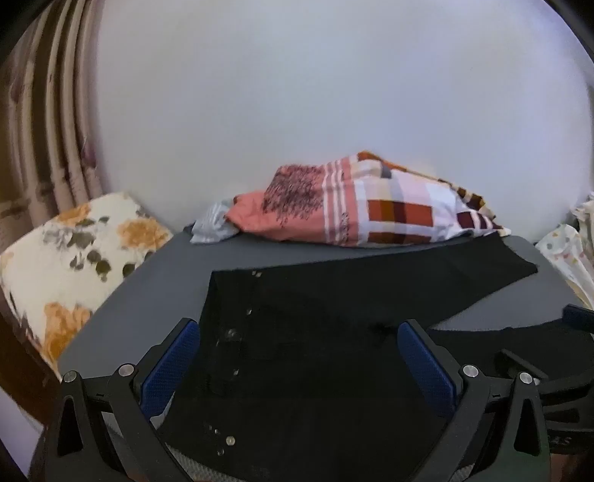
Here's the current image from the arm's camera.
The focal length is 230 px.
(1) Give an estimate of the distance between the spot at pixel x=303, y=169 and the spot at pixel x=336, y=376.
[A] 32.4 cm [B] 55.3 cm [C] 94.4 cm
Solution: B
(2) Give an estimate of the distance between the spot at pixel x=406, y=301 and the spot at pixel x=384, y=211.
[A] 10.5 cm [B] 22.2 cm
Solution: B
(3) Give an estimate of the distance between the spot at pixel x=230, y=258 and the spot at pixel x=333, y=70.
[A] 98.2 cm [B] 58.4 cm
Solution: B
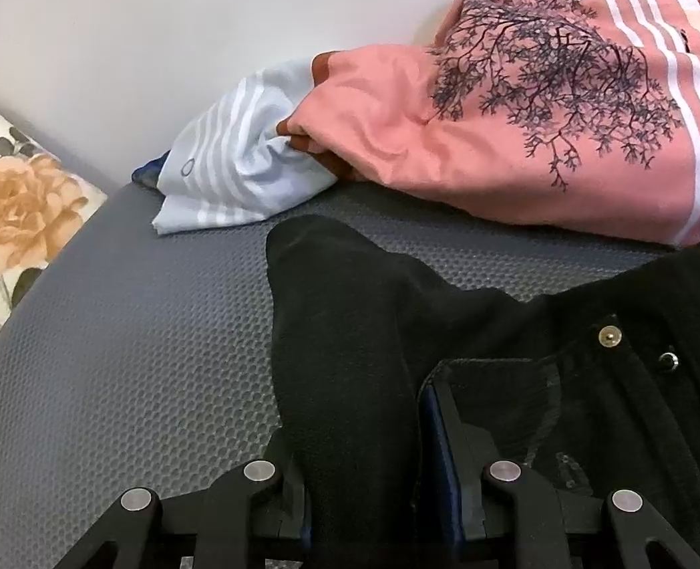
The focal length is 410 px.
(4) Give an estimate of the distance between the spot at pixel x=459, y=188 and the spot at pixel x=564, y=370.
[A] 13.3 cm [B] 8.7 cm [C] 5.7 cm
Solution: A
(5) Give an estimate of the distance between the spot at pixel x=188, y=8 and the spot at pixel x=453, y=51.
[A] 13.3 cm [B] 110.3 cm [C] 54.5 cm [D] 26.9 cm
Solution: D
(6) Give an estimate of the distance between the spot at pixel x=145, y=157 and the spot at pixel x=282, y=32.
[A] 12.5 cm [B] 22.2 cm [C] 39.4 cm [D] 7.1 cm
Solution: B
